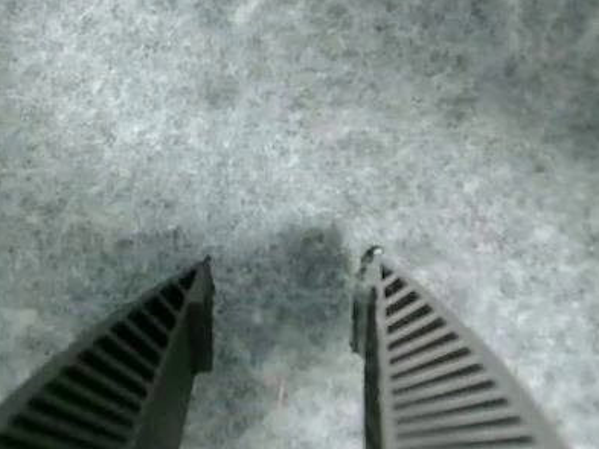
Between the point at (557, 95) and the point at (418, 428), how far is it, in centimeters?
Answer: 7.1 cm
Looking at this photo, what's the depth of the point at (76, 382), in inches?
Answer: 3.7 in
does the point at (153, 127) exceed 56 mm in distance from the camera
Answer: Yes
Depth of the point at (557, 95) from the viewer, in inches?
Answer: 5.0 in
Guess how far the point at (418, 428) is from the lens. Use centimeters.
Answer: 8.6 cm
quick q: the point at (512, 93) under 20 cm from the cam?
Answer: Yes
